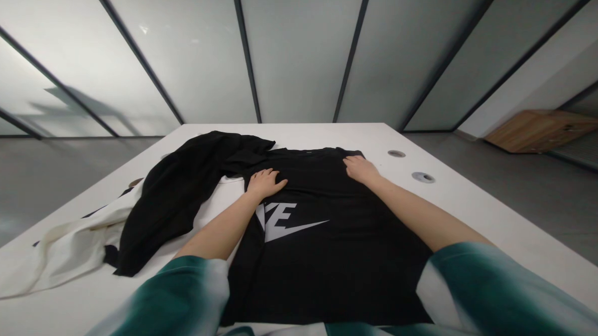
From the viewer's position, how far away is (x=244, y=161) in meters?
0.55

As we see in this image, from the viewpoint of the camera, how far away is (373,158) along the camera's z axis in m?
0.63

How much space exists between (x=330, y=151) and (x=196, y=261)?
22.86 inches

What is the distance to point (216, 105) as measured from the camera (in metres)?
1.81

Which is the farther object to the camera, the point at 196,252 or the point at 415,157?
the point at 415,157

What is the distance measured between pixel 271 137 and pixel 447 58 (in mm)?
2152

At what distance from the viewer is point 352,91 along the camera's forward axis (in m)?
1.83

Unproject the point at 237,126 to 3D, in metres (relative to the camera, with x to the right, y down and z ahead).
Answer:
(-0.338, -0.303, 0.840)

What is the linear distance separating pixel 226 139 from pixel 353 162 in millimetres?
532

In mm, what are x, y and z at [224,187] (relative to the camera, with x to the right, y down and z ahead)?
(-230, 79, 477)

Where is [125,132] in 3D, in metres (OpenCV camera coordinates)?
(-2.705, -0.730, 2.295)

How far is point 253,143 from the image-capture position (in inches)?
26.74

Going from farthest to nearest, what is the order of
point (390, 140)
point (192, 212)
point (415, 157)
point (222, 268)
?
point (390, 140) > point (415, 157) > point (192, 212) > point (222, 268)

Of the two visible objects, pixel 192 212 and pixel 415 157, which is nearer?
pixel 192 212

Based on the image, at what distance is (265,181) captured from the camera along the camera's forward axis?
451mm

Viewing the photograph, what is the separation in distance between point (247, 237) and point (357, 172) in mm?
359

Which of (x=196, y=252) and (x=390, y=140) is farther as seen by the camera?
(x=390, y=140)

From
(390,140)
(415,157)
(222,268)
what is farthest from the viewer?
(390,140)

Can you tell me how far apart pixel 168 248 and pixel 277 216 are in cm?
23.8

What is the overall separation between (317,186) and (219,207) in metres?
0.29

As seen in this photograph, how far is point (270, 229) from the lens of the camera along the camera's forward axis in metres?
0.37

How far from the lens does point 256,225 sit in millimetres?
367

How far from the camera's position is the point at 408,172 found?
572 mm
